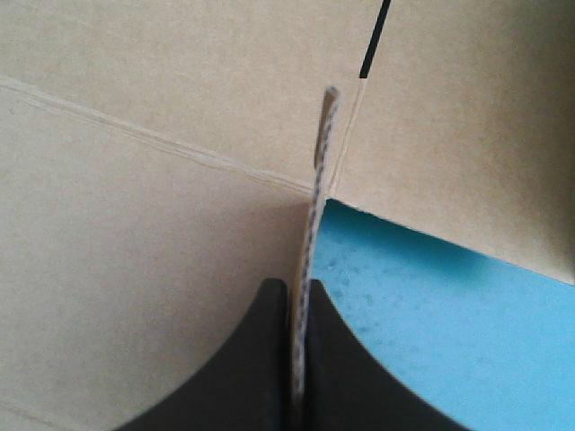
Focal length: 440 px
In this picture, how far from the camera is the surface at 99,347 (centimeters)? 18.3
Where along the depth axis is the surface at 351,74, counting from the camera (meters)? 0.223
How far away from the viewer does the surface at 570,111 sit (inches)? 9.2
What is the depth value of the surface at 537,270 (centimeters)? 21.2
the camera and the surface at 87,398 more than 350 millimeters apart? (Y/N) N
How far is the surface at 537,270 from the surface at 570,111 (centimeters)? 8.7
